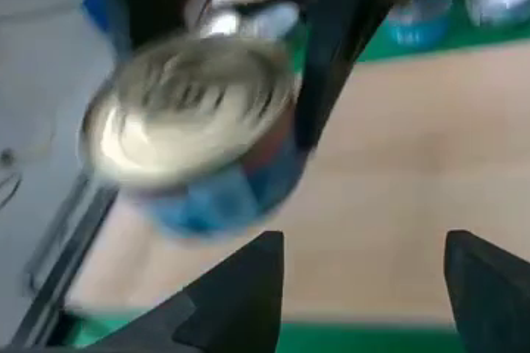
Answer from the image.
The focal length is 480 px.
**does the gold lid near (192, 102) fall within 0.08 m of gripper tips
Answer in JSON.**
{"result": false}

**What lateral correction lines the TCP up with the silver can near (189, 131), in metres? Answer in JSON. Count right as positive.**
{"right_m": -0.058}

**Tell me whether the jaws would still fall short of the silver can near (189, 131) once pushed 0.17 m along their axis. Answer in JSON.**
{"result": false}

